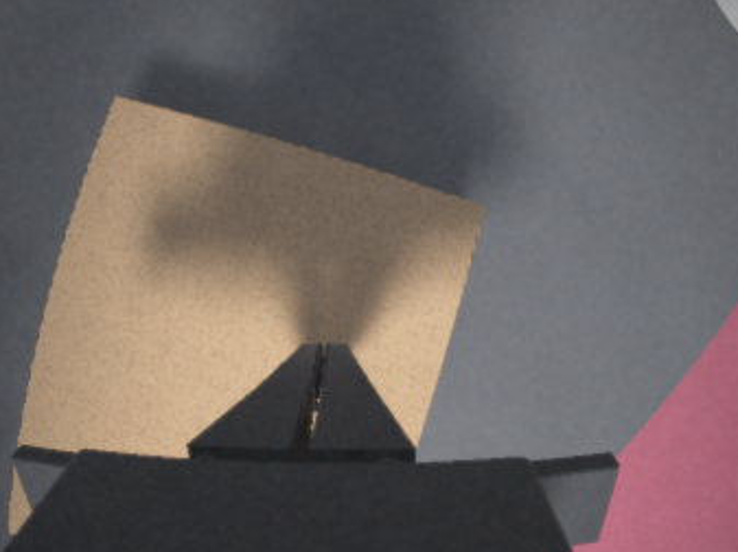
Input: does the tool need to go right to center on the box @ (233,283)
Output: No.
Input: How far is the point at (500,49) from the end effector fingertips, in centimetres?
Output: 16.2
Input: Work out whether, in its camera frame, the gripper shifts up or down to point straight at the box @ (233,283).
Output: up
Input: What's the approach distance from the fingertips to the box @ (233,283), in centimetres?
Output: 0.6
